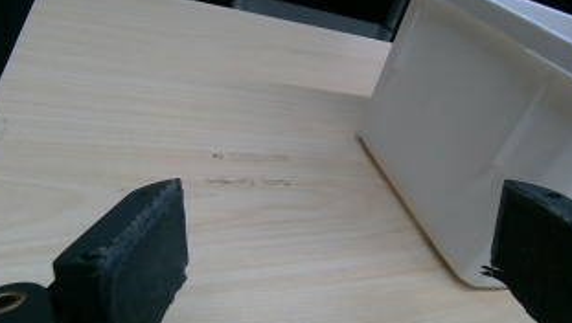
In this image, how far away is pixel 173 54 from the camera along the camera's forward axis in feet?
1.154

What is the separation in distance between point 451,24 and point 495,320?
166mm

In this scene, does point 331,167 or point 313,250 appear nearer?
point 313,250

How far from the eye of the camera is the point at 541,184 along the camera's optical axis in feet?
0.573

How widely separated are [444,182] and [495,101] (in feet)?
0.176

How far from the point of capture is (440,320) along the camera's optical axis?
195mm

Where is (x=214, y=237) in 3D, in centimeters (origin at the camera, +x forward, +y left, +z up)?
(19.9, 3.5, -3.8)

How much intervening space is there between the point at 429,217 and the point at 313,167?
0.082 meters

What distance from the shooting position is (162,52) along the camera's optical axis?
35.0cm

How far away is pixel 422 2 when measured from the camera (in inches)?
9.79

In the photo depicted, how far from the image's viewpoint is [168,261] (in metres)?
0.088

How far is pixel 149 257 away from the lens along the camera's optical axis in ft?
0.260

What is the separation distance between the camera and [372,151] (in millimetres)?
295

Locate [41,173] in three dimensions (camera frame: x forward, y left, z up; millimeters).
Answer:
(201, 120, -6)

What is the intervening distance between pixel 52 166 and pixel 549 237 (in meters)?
0.216

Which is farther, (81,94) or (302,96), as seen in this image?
(302,96)

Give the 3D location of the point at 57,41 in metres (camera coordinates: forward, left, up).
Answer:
(0.313, 0.172, 0.091)

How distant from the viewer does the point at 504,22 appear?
18.6 centimetres

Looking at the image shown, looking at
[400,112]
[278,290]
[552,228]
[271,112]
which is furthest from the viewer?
[271,112]

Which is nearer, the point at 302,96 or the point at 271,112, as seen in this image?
the point at 271,112

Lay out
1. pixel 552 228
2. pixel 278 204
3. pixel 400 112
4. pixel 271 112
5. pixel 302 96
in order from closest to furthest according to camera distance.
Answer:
pixel 552 228, pixel 278 204, pixel 400 112, pixel 271 112, pixel 302 96

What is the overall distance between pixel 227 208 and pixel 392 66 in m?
0.151

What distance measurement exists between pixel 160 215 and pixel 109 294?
0.074 feet
